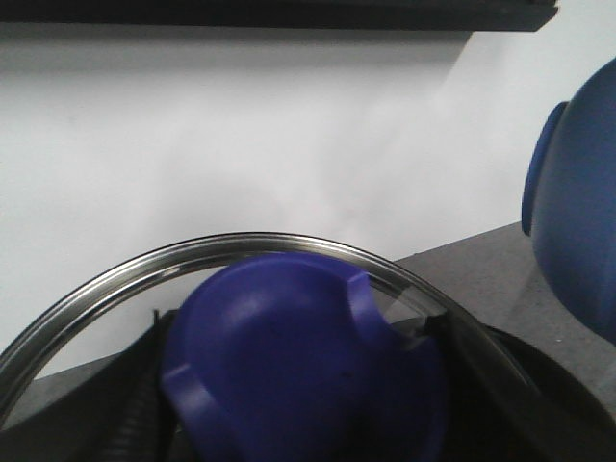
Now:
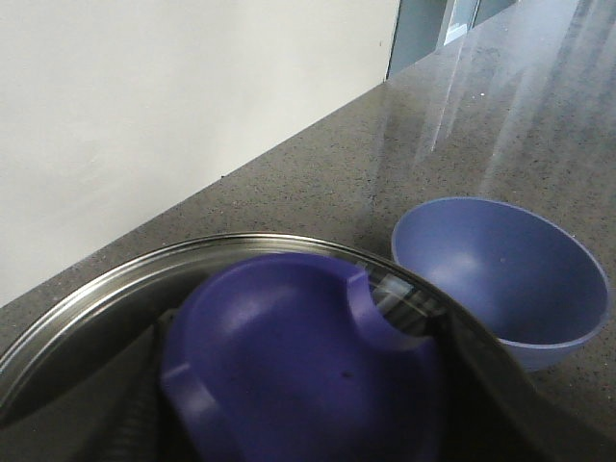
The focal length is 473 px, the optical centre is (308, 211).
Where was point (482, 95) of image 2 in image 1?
out of view
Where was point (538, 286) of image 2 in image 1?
out of view
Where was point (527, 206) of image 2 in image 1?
out of view
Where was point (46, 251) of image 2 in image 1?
hidden
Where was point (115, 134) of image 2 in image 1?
[367, 208]
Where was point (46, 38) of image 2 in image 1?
[357, 145]
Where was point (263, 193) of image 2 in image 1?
[448, 275]
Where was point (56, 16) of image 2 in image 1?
[367, 133]
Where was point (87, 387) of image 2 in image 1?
on the gripper
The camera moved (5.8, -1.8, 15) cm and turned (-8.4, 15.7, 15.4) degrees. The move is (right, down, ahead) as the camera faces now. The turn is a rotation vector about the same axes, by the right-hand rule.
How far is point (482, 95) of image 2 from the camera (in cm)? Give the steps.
In image 1: out of view, so can't triangulate
Depth by eye ≈ 71.8 cm
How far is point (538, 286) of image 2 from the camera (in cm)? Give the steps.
In image 1: out of view, so can't triangulate
Depth by eye ≈ 39.1 cm
